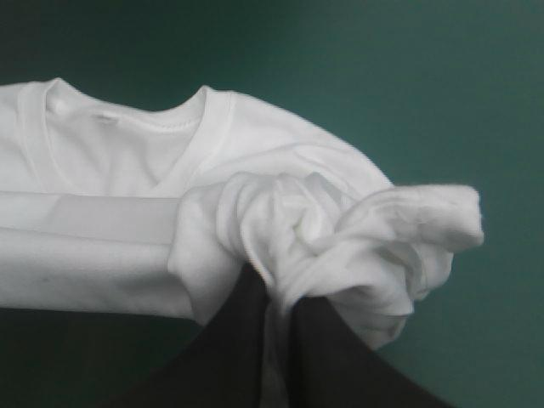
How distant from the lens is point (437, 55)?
1.105ft

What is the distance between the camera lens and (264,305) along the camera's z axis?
0.10 metres

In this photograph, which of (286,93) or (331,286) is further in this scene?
(286,93)

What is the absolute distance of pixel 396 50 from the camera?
0.34 metres

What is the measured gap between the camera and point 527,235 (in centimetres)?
28.7

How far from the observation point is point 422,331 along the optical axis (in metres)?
0.28

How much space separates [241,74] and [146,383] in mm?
315

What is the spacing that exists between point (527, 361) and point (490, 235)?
81 millimetres

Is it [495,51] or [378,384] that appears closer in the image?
[378,384]

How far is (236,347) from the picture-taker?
7.7cm

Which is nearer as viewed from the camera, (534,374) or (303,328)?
(303,328)

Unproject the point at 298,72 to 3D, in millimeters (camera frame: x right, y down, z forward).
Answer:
(23, -93, 348)

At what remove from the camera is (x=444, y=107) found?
0.32 meters

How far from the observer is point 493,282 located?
280 mm

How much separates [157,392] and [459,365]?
0.851ft

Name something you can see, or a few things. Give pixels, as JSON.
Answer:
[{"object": "T-shirt", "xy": [340, 229]}, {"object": "collar", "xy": [183, 127]}]

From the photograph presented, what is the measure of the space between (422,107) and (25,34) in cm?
36.2

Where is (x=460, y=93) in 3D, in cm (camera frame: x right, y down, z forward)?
(14.5, -6.9, 32.5)
